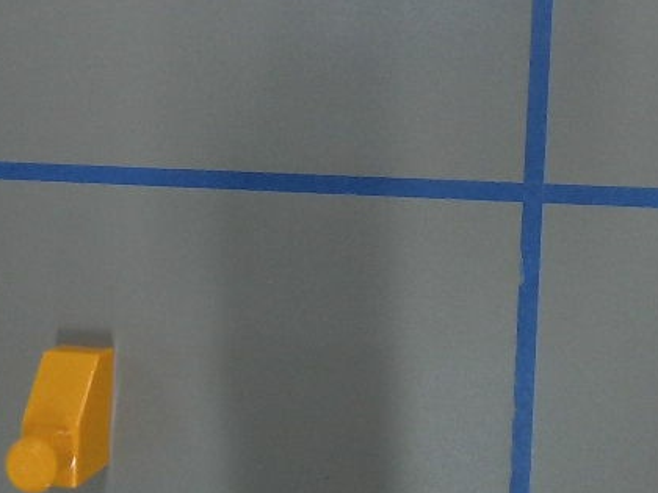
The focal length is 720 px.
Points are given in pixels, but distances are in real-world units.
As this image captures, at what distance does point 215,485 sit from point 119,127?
199 mm

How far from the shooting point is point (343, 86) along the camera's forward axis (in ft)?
1.228

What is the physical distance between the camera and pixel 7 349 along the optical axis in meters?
0.407

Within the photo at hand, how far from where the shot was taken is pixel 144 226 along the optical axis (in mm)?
393

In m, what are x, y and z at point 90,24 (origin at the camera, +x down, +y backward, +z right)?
(-0.123, -0.392, -0.132)

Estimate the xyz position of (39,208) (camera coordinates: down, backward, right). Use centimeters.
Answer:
(-2.1, -40.1, -16.0)

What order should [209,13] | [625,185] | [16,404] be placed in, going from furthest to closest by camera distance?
[16,404]
[209,13]
[625,185]

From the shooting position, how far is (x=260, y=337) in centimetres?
38.7

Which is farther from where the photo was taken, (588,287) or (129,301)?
(129,301)

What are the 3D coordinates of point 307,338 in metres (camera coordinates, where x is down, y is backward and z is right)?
(0.048, -0.384, -0.011)

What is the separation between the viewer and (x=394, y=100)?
0.371 m

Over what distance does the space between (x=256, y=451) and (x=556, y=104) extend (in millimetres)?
238

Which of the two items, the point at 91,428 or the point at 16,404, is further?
the point at 16,404

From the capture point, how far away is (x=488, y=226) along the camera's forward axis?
1.206 feet

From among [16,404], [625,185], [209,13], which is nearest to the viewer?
[625,185]

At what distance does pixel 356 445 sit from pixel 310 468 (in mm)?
27

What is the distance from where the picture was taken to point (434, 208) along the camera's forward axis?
37.1 cm

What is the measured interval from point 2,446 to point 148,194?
0.163 meters

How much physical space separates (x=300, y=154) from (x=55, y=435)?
0.607 ft

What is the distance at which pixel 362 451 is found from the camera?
0.383m

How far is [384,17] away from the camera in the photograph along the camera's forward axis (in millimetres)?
369

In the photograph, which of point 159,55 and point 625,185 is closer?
point 625,185

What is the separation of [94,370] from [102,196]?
93 mm
